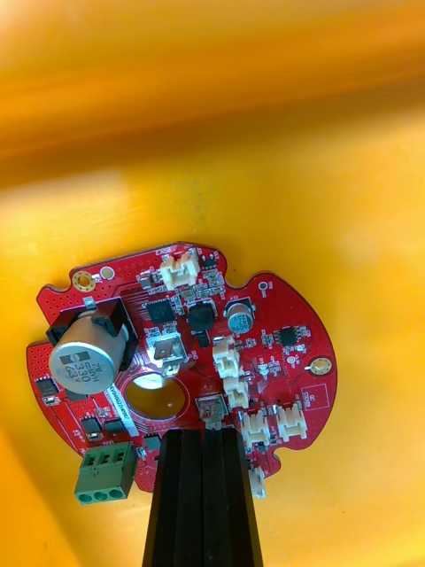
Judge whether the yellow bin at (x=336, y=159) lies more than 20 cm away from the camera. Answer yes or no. no
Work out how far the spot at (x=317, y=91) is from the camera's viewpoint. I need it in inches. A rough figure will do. approx. 3 in
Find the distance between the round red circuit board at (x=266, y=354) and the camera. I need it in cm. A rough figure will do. approx. 10 cm
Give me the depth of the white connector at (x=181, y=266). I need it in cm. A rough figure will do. approx. 9 cm
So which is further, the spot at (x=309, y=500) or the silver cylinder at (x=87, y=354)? the spot at (x=309, y=500)
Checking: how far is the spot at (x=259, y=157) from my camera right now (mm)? approx. 90 mm
